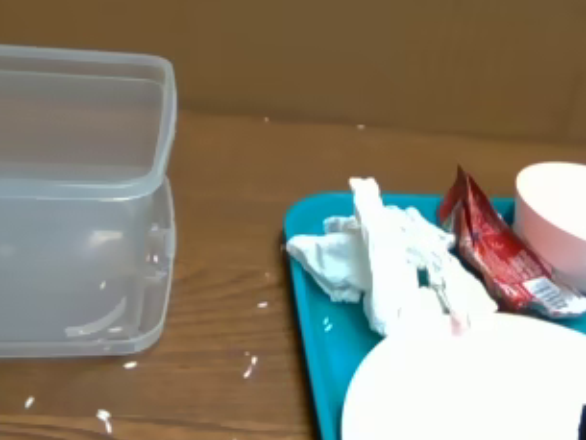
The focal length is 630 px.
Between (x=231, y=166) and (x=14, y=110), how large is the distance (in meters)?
0.176

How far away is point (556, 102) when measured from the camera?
62.4 cm

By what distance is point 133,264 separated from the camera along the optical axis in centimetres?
30.1

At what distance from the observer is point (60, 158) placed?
0.442 metres

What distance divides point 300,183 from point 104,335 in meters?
0.230

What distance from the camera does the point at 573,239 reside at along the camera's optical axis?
388mm

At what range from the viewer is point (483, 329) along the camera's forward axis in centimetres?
33.5

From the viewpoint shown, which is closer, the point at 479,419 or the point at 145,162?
the point at 479,419

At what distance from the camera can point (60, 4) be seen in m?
0.545

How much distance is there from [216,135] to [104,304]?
0.938ft

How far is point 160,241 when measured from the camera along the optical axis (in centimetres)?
41.2

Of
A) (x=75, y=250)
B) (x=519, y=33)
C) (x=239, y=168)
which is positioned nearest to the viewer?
(x=75, y=250)

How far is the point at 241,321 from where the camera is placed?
1.190 feet

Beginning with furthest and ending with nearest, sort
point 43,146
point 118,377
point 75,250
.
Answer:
1. point 43,146
2. point 118,377
3. point 75,250

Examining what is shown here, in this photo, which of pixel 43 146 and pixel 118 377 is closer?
pixel 118 377

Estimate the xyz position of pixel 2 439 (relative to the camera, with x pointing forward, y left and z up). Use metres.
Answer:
(0.279, 0.130, -0.098)

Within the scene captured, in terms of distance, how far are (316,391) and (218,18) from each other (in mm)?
373

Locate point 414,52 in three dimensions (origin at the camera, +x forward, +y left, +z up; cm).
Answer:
(58.6, -11.4, 15.8)

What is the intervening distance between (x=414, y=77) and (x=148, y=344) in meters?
0.386

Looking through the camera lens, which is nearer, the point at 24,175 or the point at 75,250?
the point at 75,250

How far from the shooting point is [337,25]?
569 mm

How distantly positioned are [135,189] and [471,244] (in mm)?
234

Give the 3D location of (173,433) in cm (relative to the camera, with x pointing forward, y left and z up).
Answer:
(29.3, 5.6, -9.9)
